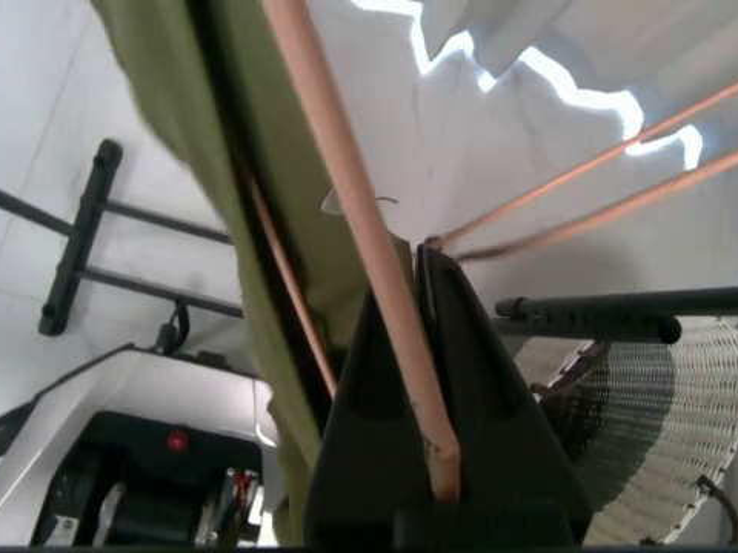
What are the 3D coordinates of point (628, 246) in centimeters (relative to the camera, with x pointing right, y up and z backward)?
(65.0, 7.5, -123.5)

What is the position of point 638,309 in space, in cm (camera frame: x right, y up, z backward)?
(23.0, -2.8, -41.9)

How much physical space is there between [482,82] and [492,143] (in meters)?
0.152

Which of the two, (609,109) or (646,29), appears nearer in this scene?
(646,29)

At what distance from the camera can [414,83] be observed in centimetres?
115.9

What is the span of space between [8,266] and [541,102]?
4.051ft

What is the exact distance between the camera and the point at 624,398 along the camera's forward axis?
0.988m

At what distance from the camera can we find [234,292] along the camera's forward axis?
3.436ft

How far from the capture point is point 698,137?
129.2 cm

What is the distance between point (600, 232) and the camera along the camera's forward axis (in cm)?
121.8

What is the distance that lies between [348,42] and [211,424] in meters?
0.873

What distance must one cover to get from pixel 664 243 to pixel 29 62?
1.517 metres

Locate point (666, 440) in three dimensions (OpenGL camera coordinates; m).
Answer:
(0.518, -0.285, -0.850)

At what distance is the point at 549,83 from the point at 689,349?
2.339 feet

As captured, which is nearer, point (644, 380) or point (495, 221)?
point (644, 380)

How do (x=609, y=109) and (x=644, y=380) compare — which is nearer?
(x=644, y=380)

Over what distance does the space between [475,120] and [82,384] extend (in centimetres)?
97.9

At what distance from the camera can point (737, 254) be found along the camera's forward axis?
130.1 centimetres

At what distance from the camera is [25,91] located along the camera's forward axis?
1002 mm

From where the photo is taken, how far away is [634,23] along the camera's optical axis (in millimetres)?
1042

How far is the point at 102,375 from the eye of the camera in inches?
30.73
